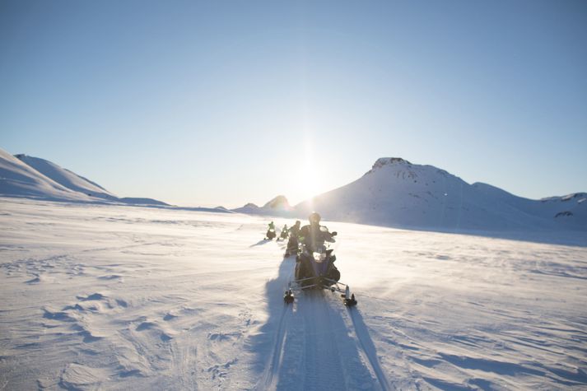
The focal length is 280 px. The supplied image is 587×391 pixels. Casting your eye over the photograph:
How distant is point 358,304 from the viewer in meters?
7.30

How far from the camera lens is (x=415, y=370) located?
4195 millimetres

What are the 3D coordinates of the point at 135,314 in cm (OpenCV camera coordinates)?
(-331, 250, 580)

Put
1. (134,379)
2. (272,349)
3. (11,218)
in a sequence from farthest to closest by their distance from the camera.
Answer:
1. (11,218)
2. (272,349)
3. (134,379)

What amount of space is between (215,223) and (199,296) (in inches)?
1276

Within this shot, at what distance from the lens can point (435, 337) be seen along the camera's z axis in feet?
17.7

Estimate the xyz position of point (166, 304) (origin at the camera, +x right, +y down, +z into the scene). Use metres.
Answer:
(-2.97, 2.57, 6.50)

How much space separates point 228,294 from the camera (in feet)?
24.9

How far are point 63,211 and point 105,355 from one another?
36.0 meters

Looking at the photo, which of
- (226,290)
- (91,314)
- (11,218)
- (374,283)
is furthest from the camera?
(11,218)

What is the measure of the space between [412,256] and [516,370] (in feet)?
45.8

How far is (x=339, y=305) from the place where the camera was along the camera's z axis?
23.2 feet

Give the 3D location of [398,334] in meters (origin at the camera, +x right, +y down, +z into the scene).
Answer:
(2.06, 2.75, 5.47)

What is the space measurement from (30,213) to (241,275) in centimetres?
2667

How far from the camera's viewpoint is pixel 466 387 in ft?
12.5

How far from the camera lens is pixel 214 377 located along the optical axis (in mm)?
3830

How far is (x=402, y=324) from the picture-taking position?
599 cm

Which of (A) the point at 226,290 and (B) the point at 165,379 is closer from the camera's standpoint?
(B) the point at 165,379

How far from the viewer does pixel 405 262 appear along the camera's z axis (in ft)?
49.6

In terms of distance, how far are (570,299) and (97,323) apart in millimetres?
13016

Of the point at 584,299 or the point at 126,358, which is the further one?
the point at 584,299

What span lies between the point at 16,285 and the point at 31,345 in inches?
151

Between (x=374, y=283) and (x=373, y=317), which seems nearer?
(x=373, y=317)
